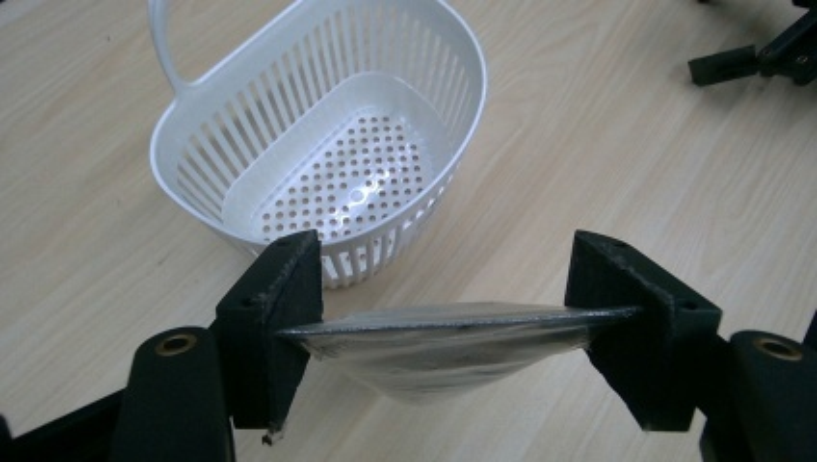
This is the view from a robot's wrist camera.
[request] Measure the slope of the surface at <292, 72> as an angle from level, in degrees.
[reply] Around 88 degrees.
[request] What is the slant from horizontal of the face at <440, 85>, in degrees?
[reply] Around 86 degrees.
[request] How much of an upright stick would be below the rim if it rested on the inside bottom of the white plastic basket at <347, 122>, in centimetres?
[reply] Around 9.9 centimetres.
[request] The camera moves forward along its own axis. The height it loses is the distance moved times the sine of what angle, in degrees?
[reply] Around 69 degrees.
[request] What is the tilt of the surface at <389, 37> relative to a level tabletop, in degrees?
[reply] Around 85 degrees.
